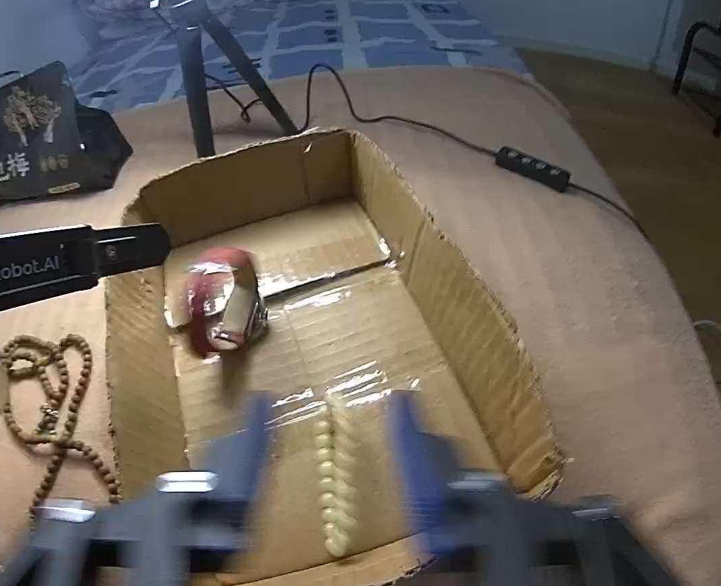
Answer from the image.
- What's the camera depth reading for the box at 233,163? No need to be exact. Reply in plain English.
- It's 269 mm away.
